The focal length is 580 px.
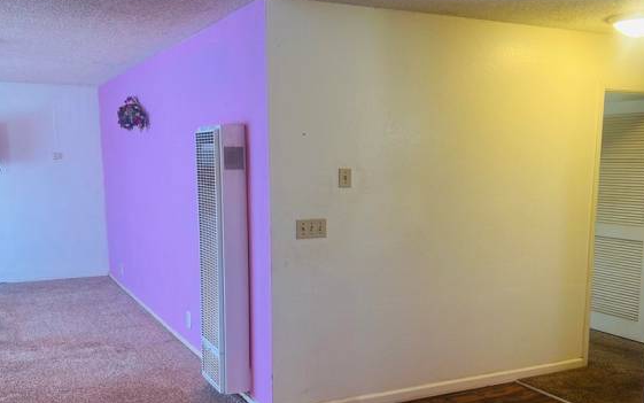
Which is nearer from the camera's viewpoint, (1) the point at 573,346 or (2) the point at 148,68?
(1) the point at 573,346

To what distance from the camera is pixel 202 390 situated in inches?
142

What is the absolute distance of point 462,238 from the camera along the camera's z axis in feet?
11.6

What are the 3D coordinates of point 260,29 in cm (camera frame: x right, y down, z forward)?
(-31, -88, 305)

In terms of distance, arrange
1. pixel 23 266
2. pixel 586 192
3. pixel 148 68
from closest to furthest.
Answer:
pixel 586 192 → pixel 148 68 → pixel 23 266

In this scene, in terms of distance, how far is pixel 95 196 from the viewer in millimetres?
7083

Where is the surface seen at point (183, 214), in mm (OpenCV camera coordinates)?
(-1035, 98, 4417)

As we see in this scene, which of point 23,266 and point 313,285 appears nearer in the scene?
point 313,285

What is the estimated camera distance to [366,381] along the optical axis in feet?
10.9

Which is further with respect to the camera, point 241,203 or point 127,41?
point 127,41

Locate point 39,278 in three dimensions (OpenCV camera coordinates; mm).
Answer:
(-3275, 900, 6896)

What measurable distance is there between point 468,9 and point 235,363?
7.71ft

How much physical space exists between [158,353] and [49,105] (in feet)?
12.6

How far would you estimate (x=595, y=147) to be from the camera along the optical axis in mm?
3826

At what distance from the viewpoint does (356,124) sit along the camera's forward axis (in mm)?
3212

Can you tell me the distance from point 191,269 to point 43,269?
3503 mm

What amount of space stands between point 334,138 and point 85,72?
3.63 m

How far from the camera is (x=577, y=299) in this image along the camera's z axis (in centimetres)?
388

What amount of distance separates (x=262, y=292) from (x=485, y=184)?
150cm

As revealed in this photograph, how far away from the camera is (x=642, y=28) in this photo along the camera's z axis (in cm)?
327

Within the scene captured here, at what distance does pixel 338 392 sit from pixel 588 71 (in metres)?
2.57

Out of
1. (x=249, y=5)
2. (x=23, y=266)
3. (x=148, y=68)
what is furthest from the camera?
(x=23, y=266)

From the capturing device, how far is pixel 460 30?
3.41m
